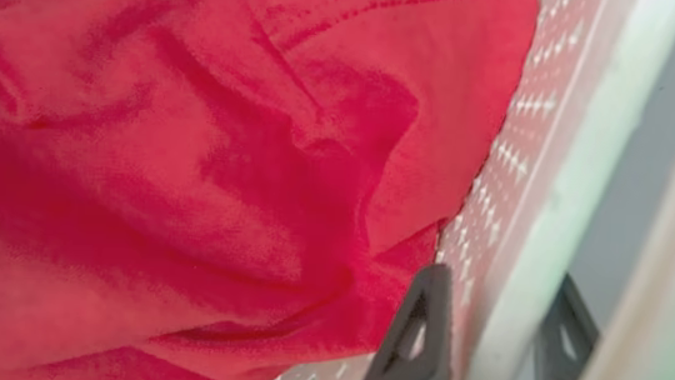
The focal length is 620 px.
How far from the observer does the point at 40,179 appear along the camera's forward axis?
19.1cm

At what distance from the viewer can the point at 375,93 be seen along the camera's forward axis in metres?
0.191

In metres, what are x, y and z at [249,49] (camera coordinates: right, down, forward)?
(-0.025, -0.041, 0.200)

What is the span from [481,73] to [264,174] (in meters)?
0.072

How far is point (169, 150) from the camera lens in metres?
0.196

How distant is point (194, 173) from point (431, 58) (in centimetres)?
7.7

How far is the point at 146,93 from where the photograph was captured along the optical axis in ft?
0.649

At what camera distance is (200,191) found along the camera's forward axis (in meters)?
0.194

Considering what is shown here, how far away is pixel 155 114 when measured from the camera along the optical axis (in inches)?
7.76

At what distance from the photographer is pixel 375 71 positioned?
0.188 m

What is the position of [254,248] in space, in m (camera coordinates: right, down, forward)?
(-0.024, 0.017, 0.193)

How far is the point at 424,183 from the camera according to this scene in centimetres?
18.2

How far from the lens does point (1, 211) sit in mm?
182

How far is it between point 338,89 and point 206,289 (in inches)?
2.77

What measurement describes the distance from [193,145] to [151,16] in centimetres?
3.8

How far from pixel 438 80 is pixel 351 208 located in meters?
0.046

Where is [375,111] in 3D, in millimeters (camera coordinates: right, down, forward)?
(12, -24, 192)

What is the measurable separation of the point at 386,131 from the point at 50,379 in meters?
0.116
